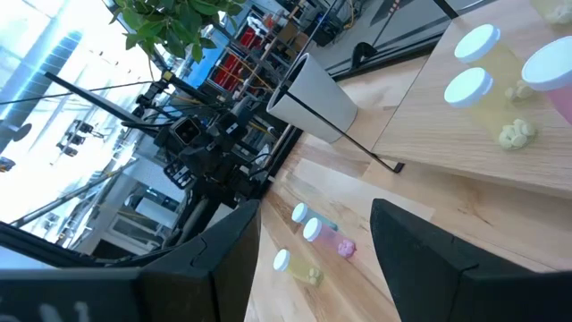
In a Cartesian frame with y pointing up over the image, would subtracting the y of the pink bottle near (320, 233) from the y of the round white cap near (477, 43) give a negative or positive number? Positive.
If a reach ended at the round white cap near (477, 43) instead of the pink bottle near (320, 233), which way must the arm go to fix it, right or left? Left.
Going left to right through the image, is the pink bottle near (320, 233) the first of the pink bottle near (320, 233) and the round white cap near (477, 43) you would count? Yes.
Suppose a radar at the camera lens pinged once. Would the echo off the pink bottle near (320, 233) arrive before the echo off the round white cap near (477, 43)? No.
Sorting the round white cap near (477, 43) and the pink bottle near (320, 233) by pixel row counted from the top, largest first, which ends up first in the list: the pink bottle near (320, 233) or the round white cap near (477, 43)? The pink bottle.
